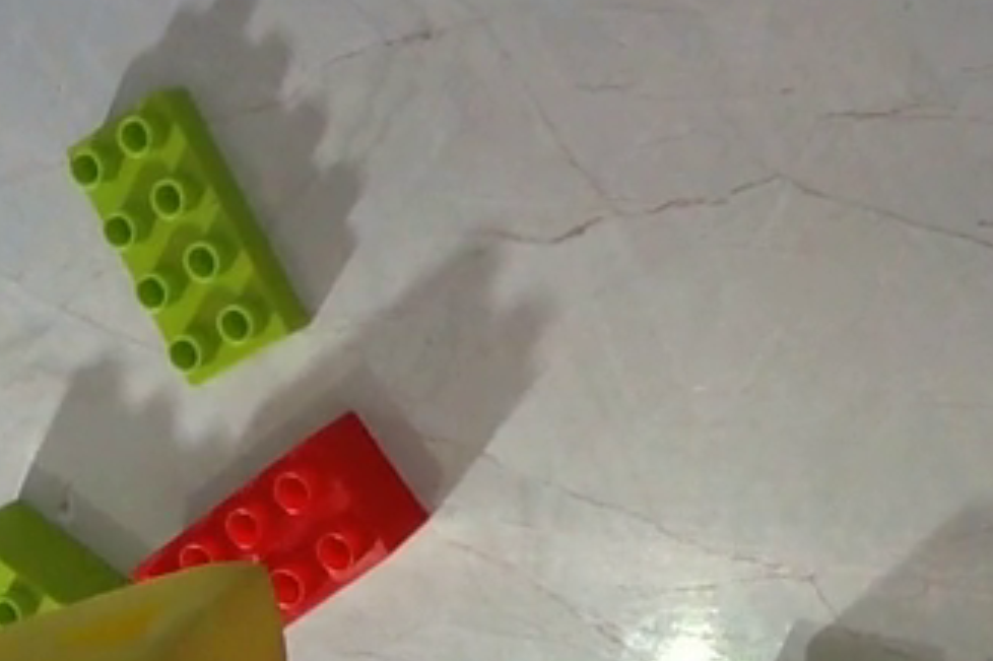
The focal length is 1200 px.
Query: Does the right half of the photo contain more or less of the red brick seen at (296, 522) than the left half?
Result: less
Query: To protect a centred gripper from the red brick seen at (296, 522), on which side should a bumper pad go, right or left?
Result: left
Query: With y measured upward from the image's bottom edge, is the y of the red brick seen at (296, 522) greater than the y of the lime brick seen at (184, 233)?
Result: no
Query: Which side of the image centre is crowded by the lime brick seen at (184, 233), right or left?
Result: left
